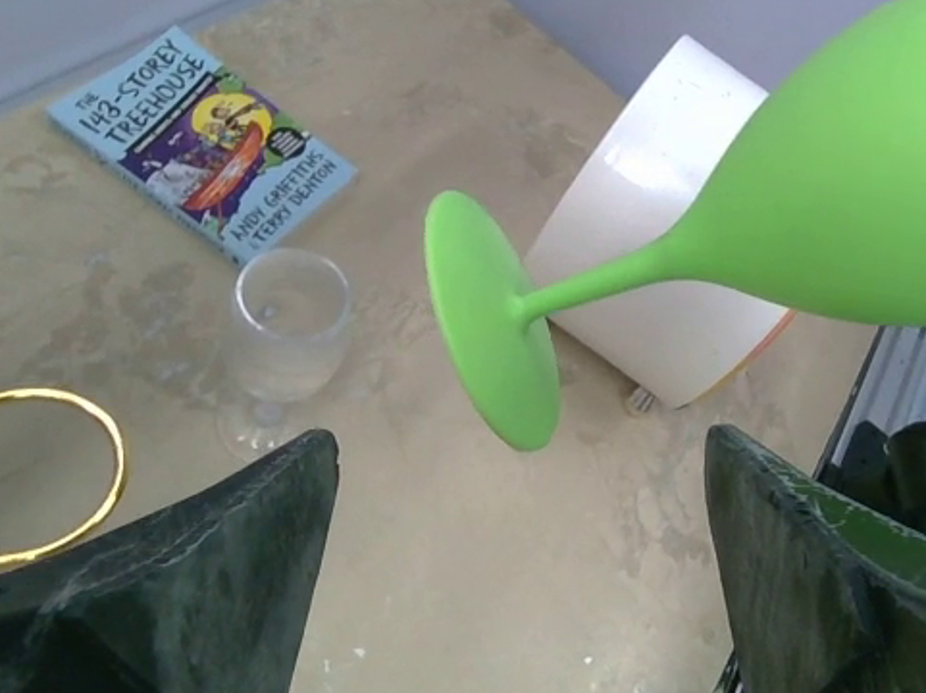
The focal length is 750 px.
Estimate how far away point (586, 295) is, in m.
0.19
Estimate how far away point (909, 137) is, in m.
0.15
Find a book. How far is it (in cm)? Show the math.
Location: (168, 118)
Edges: (110, 69), (301, 222)
Span in the image = √((301 - 110)² + (222 - 69)²) = 245 px
Actual span ≈ 19.8 cm
Depth = focal length × actual span / span in the image = 750 × 19.8 / 245 = 60.6 cm
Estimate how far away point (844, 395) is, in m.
0.79
